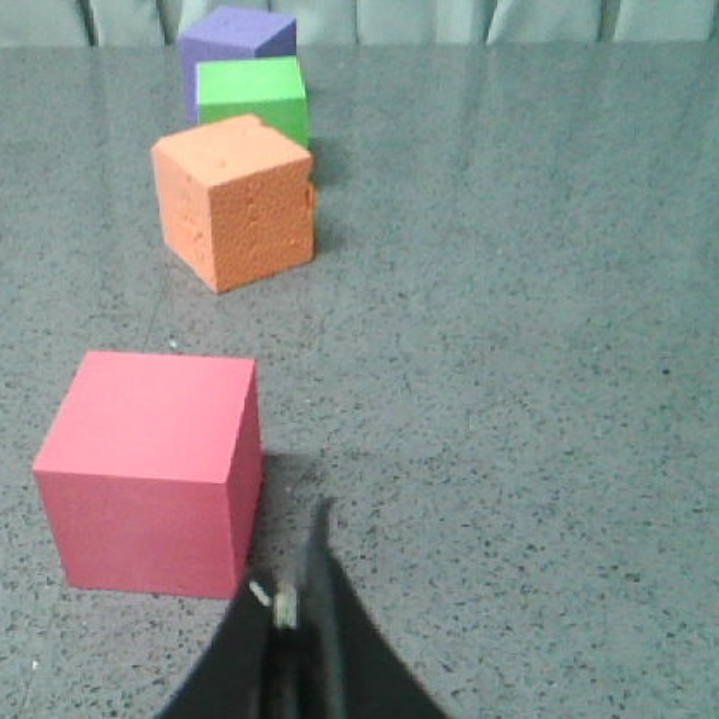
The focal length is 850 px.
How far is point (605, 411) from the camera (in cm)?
36.3
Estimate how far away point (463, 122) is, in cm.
58.9
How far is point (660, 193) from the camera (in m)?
0.503
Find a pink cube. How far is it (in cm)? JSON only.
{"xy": [149, 459], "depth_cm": 26.6}
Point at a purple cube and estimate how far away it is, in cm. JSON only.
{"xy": [234, 33], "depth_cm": 56.1}
